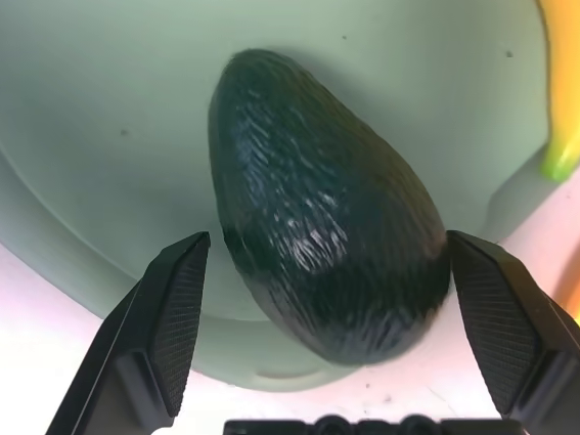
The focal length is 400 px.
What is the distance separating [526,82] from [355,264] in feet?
0.37

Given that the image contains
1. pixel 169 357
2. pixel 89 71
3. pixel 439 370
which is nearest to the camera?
pixel 169 357

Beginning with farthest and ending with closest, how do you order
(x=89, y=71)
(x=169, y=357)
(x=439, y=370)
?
(x=439, y=370)
(x=89, y=71)
(x=169, y=357)

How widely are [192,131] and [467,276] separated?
9.9 centimetres

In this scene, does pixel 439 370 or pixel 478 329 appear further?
pixel 439 370

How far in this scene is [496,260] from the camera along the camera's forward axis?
0.320ft

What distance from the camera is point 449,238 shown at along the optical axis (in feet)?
0.39

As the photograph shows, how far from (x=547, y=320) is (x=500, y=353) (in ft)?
0.05

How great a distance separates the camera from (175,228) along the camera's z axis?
0.15 m

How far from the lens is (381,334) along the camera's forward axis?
0.338 ft

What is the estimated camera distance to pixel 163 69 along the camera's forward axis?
13.2cm

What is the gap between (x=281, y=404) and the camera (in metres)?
0.16

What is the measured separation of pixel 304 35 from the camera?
134 mm

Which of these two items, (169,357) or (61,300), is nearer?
(169,357)

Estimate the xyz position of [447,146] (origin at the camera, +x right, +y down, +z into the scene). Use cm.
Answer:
(6.0, -2.7, 15.3)

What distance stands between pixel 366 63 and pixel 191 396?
0.14 meters

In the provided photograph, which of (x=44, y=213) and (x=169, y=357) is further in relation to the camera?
(x=44, y=213)

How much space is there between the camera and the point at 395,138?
15.0 cm

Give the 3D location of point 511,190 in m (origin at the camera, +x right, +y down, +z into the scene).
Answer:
(0.091, -0.011, 0.163)

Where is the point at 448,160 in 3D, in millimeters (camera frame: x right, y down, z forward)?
(61, -22, 154)

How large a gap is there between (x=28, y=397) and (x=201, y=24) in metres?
0.14

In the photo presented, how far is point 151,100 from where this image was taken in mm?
134

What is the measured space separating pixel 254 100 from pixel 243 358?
0.10 metres
